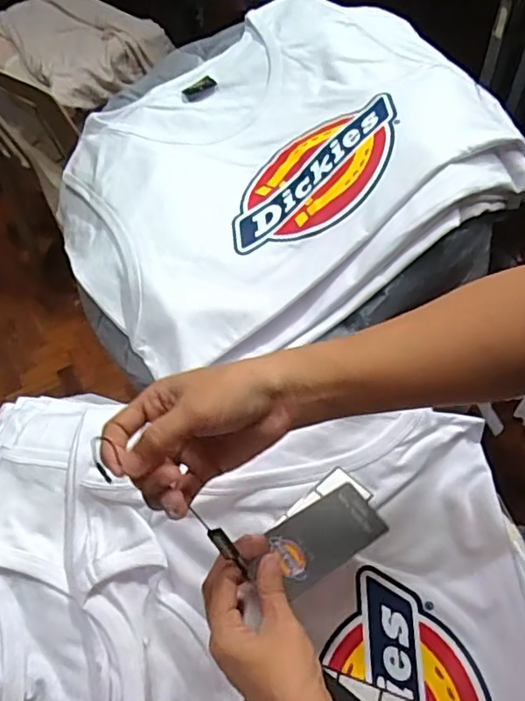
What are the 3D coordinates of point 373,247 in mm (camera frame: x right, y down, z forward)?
(107, -100, 552)

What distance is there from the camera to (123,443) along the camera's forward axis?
33.3cm

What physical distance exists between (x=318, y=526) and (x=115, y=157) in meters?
0.474

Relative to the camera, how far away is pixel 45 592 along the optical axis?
450 millimetres

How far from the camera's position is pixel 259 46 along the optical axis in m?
0.710

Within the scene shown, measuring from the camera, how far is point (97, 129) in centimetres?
71.1

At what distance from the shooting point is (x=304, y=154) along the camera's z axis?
62.4 cm

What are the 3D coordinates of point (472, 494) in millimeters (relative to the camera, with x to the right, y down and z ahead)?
(178, 121, 485)

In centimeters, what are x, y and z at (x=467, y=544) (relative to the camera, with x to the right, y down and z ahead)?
(16.6, 15.7, 46.4)

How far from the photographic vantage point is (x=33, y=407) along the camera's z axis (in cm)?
54.2

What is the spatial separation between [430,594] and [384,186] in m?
0.368

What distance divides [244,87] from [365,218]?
0.885 ft

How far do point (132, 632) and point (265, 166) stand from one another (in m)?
0.476

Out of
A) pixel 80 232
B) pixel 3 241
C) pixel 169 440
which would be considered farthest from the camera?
pixel 3 241

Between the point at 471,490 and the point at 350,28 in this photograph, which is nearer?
the point at 471,490

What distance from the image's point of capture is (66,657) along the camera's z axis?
432 mm

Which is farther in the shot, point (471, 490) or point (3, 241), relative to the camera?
point (3, 241)

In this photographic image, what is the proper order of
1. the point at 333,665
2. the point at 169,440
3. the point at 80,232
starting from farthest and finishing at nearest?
the point at 80,232 > the point at 333,665 > the point at 169,440

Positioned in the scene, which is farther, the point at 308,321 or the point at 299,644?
the point at 308,321

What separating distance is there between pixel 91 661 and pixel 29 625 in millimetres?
59

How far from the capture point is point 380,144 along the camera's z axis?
0.583 m

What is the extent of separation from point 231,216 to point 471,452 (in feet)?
1.109

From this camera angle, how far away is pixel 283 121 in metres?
0.654
